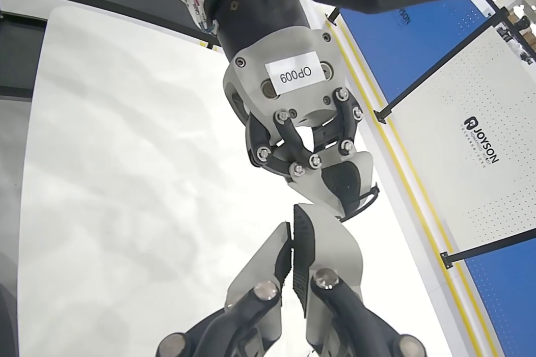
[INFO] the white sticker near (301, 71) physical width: 1.8 cm.
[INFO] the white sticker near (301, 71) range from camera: 14.6 cm.
